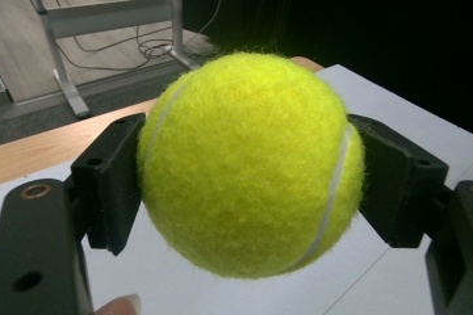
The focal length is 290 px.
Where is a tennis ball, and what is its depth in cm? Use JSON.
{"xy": [250, 152], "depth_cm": 7.4}
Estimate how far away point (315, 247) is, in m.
0.082
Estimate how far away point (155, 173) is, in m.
0.084
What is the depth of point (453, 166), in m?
0.404
